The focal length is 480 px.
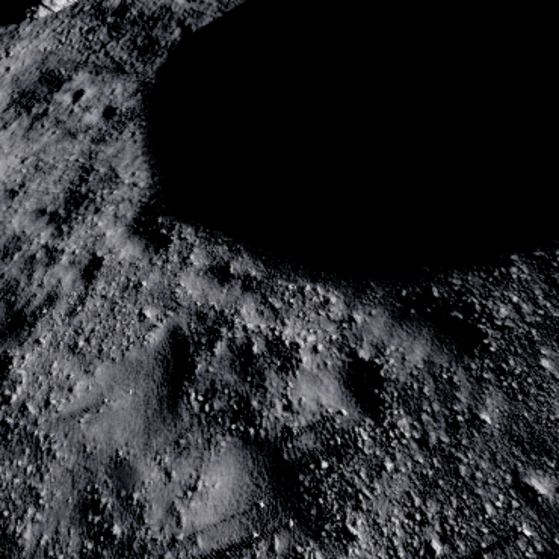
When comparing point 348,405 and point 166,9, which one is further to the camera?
point 166,9

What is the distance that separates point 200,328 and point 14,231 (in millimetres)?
4455

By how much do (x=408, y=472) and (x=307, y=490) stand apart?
0.82 meters

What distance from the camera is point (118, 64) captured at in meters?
12.9

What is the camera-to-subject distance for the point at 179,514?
416cm

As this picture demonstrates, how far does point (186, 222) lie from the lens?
23.2 ft

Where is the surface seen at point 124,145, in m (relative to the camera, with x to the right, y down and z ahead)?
(-3.20, -2.75, 9.42)

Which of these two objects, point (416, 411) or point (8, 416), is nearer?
point (416, 411)

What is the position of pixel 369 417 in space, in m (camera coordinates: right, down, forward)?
(0.76, 1.20, 4.52)

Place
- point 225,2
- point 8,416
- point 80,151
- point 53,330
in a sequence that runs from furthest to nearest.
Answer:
point 225,2, point 80,151, point 53,330, point 8,416

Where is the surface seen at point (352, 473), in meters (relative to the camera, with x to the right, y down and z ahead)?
(0.57, 1.56, 4.20)

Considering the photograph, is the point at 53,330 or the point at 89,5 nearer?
the point at 53,330

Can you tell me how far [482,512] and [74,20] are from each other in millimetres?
19120

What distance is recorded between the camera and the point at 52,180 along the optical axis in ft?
29.2

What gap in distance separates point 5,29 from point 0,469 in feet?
60.8

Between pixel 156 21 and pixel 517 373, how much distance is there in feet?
49.7

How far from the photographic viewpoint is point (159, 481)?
4362mm

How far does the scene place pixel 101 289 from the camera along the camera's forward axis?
6.31 m

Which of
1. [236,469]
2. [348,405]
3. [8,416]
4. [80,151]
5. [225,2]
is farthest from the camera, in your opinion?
[225,2]

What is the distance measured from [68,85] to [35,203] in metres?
5.90

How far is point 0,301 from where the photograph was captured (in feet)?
21.3

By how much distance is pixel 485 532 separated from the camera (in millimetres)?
3784

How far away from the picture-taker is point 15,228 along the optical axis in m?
7.84
